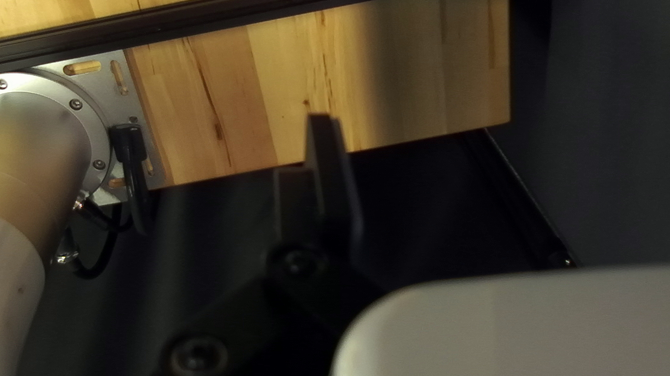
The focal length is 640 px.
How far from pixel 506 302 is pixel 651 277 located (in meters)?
0.02

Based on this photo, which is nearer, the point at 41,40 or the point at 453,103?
the point at 41,40

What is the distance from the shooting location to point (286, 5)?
44.9 cm

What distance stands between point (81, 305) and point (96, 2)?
30.7 cm

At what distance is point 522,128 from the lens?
70.3 cm

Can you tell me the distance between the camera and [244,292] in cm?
10.6

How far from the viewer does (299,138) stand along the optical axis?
0.52m

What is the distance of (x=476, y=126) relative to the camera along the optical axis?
0.53 metres

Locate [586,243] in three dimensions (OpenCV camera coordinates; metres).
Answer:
(0.238, 0.052, 0.651)

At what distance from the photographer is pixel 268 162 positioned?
1.724 ft

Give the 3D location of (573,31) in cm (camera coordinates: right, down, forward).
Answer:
(20.2, -13.5, 56.8)

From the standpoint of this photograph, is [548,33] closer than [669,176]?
No

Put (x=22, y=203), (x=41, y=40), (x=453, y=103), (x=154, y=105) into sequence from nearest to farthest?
(x=22, y=203), (x=41, y=40), (x=154, y=105), (x=453, y=103)

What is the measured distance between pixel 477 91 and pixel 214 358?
1.488ft

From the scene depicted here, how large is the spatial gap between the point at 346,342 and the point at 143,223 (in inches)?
18.64

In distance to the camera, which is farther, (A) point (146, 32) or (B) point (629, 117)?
(B) point (629, 117)

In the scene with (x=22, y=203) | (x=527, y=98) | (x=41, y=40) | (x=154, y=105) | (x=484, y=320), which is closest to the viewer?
(x=484, y=320)

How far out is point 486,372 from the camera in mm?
72

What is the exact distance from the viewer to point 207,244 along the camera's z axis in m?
0.62

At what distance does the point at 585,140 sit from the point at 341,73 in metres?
0.25

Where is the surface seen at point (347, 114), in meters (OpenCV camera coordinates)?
(0.009, -0.059, 0.512)

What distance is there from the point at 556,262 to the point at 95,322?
0.45 metres

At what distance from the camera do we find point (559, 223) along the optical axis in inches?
27.12
